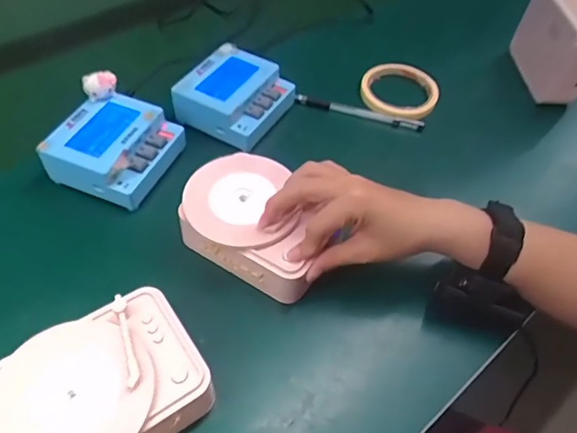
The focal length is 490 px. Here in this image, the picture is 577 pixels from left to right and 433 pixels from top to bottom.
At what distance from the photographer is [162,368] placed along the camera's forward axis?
1.087ft

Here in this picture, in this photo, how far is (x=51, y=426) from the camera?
0.30m

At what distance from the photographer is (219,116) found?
50.1 cm

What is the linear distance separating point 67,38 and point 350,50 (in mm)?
450

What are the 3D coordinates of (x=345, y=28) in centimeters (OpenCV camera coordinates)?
(9.0, -29.4, 76.4)

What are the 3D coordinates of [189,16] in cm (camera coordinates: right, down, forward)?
(-13.8, -28.0, 68.4)

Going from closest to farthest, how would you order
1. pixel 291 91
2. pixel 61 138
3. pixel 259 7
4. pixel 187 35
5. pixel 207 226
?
1. pixel 207 226
2. pixel 61 138
3. pixel 291 91
4. pixel 187 35
5. pixel 259 7

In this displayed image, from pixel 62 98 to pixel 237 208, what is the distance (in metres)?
0.39

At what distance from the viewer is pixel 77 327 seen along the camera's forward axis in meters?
0.34

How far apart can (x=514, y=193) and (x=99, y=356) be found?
1.687ft

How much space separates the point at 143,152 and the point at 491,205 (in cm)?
32.0

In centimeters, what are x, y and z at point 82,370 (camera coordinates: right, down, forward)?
(-13.8, 10.3, 32.6)

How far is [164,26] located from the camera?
27.28 inches

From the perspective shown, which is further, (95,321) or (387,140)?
(387,140)

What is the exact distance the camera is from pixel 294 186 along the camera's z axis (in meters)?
0.38

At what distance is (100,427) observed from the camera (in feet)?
1.01

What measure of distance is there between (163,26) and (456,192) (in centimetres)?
46.5

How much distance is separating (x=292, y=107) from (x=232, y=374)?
1.009 ft

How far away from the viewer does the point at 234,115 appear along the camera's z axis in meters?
0.50

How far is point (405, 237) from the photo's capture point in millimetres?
377

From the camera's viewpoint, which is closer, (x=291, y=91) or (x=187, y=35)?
(x=291, y=91)

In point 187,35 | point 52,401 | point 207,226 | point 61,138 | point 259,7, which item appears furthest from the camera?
point 259,7

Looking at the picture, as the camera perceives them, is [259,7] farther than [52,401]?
Yes
